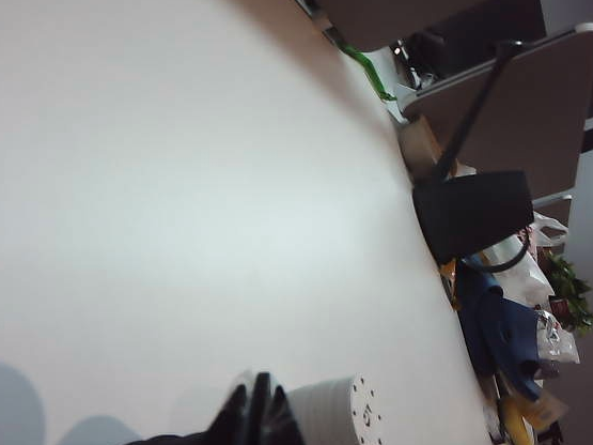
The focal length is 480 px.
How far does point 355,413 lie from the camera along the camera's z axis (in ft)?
0.74

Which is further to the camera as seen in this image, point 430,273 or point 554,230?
point 554,230

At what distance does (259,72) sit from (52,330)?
0.932 feet

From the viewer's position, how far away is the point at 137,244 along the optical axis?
21.4cm

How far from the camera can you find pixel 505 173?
771 mm

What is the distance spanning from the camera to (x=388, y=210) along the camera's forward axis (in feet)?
2.08

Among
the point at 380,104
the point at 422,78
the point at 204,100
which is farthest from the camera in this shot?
the point at 422,78

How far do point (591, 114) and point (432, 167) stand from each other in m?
1.15

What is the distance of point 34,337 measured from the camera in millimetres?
161

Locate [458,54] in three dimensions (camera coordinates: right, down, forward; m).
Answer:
(0.393, -0.408, 1.163)

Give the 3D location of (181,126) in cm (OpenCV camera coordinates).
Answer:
(-6.5, -5.4, 27.2)

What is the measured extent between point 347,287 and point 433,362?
9.47 inches

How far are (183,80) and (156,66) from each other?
0.073 feet

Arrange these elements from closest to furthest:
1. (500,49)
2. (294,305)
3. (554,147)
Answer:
(294,305)
(500,49)
(554,147)

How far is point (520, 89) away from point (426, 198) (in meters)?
0.28

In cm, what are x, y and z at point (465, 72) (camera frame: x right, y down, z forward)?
(28.3, -25.2, 80.5)

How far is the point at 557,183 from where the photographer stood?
157.2cm

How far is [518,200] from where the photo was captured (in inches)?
29.88

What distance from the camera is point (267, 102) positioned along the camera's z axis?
0.39 metres

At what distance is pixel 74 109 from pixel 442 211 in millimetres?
680

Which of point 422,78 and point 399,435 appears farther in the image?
point 422,78

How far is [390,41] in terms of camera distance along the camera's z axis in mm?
653
